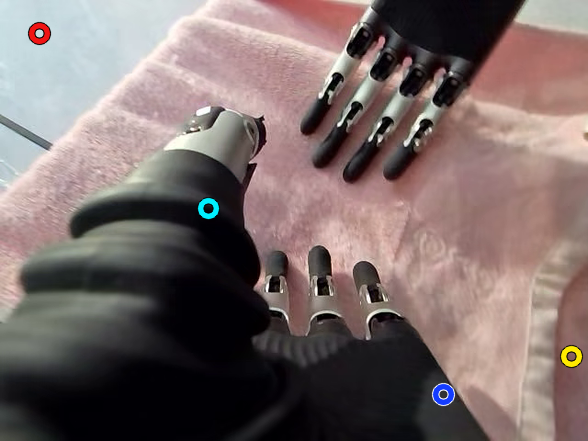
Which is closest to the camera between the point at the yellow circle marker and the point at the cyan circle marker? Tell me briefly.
It looks like the point at the cyan circle marker is nearer.
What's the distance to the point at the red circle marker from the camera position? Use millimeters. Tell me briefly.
It's about 279 millimetres away.
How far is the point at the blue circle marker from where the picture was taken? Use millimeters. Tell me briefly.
70 millimetres or so.
